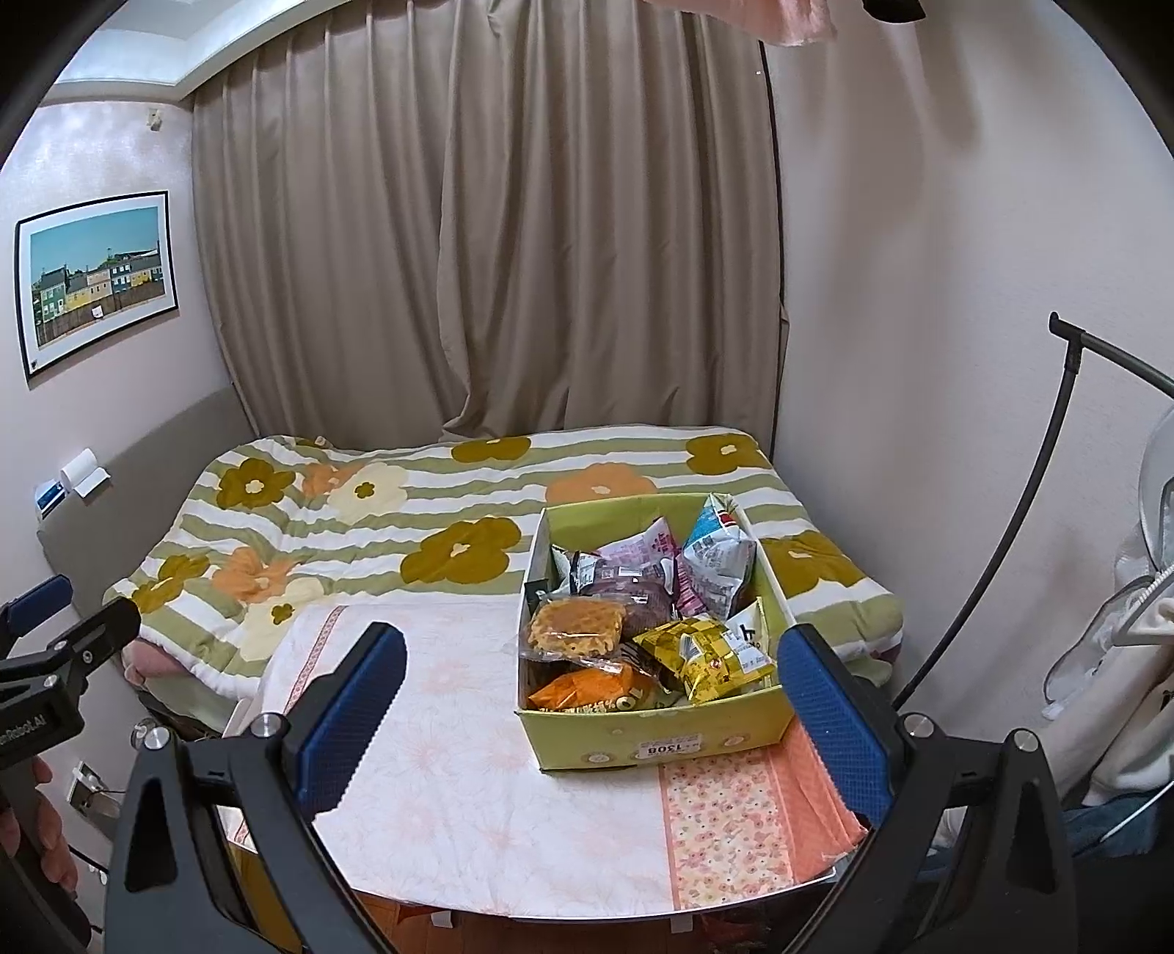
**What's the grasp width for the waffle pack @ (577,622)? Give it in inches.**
3.3 in

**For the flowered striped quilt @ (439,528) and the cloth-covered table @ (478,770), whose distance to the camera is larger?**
the flowered striped quilt

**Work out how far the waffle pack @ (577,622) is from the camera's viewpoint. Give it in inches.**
15.2 in

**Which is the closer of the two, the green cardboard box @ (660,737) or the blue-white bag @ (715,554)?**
the green cardboard box

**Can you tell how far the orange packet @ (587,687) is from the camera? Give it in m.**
0.348 m

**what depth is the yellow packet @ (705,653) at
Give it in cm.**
34.9 cm

